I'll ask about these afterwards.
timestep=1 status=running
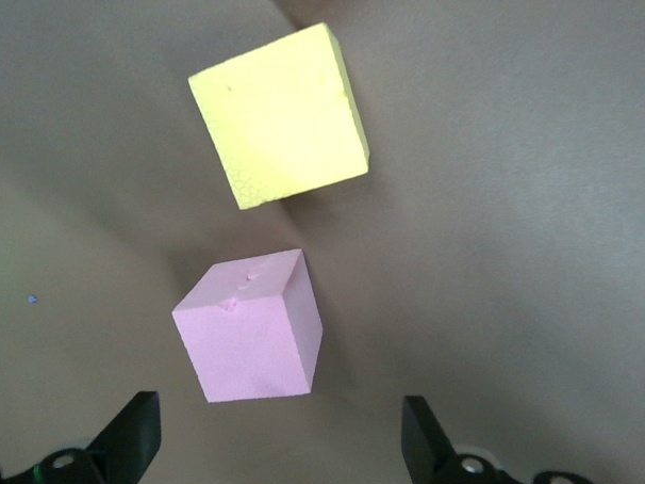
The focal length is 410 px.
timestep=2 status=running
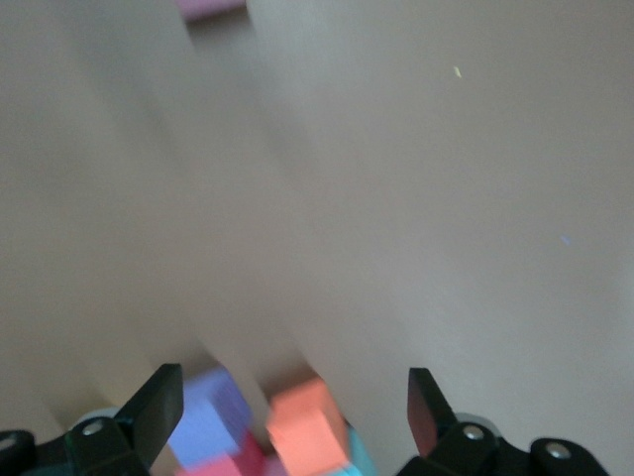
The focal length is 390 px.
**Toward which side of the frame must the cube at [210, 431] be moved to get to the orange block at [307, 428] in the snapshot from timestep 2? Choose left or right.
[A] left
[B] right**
B

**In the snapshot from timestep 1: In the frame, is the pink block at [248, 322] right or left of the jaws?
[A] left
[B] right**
A

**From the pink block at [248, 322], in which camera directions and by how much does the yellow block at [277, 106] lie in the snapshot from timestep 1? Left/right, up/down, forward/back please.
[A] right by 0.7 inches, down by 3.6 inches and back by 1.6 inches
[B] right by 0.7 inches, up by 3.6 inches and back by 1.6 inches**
B

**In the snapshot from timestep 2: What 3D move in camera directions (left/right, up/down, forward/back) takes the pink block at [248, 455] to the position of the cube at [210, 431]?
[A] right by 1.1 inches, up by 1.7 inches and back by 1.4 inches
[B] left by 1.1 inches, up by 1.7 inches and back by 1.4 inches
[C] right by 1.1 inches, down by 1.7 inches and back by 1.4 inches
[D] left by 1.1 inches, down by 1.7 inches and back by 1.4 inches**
B

